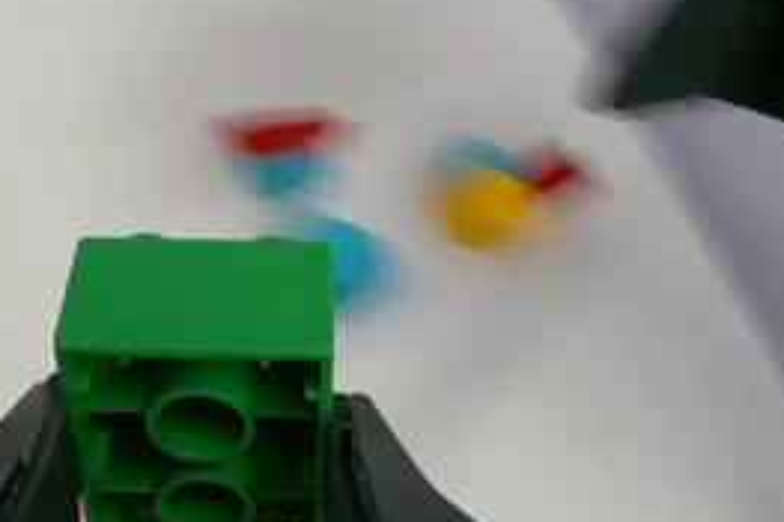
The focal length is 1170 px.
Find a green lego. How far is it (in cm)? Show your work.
Pixel: (192, 341)
Opposite edges: (70, 407), (329, 416)
Span in pixels = √((329 − 70)² + (416 − 407)²) = 259 px
Physical span ≈ 3.0 cm
Distance from the camera = focal length × physical span ÷ span in pixels = 1170 × 3.0 ÷ 259 = 13.6 cm
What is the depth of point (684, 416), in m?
0.80
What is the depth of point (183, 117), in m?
0.62
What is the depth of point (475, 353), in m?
0.69
